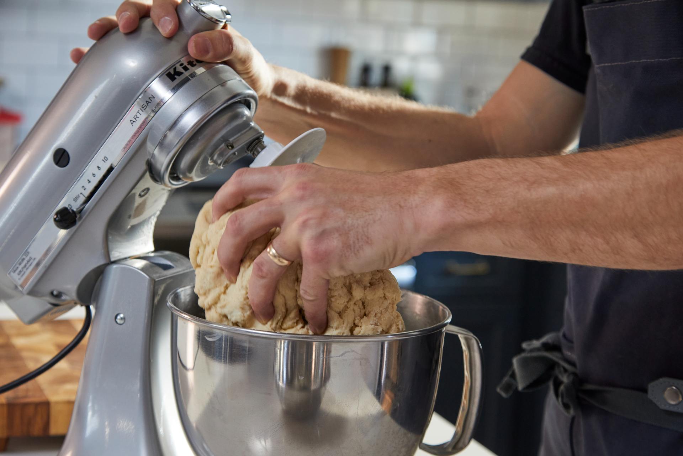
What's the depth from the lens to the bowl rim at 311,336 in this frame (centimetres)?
76.2 centimetres from the camera.
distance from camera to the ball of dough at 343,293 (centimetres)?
The depth is 85.1 centimetres.
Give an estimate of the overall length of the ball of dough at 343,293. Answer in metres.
Approximately 0.186 metres.
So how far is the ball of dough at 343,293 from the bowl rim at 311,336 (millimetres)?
approx 95 millimetres
